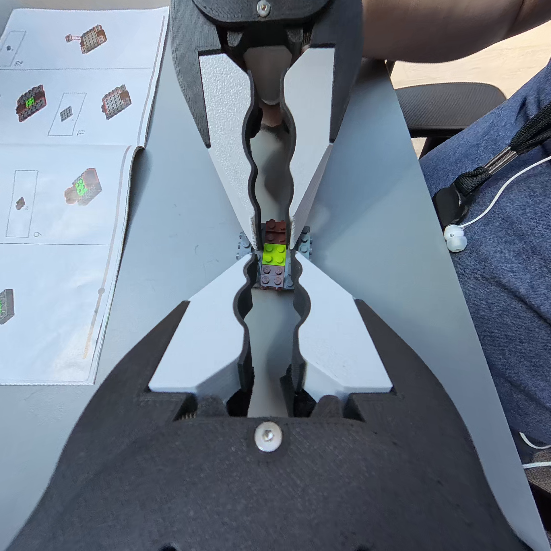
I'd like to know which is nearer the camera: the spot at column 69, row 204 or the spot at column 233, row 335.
the spot at column 233, row 335

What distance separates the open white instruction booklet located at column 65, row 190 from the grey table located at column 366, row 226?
about 24.1 cm

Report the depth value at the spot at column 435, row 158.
about 22.8 cm

